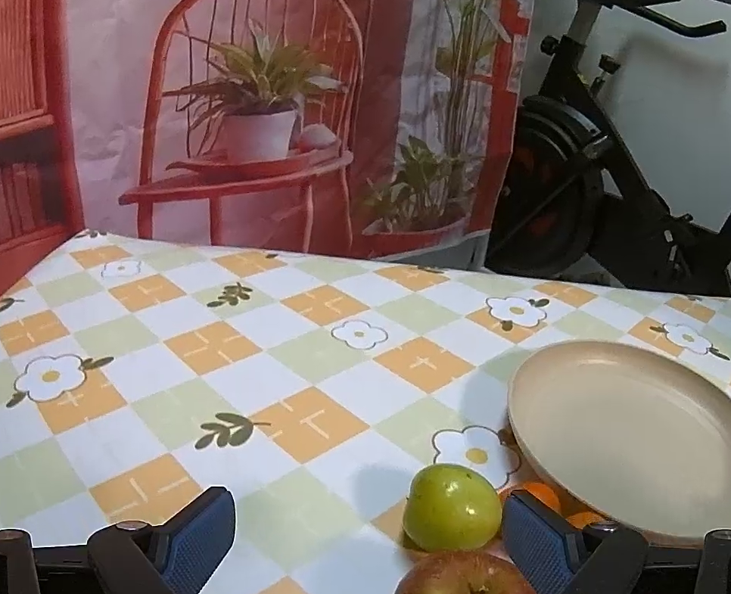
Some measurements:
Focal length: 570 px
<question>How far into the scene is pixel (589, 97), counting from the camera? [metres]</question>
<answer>roughly 1.274 m</answer>
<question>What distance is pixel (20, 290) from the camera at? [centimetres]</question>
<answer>roughly 46.4 cm</answer>
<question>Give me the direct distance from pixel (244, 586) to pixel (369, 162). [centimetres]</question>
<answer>roughly 96.3 cm</answer>
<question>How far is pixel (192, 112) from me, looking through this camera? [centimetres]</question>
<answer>roughly 81.5 cm</answer>
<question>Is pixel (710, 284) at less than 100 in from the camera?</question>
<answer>yes</answer>
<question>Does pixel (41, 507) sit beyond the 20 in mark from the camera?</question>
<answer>no</answer>
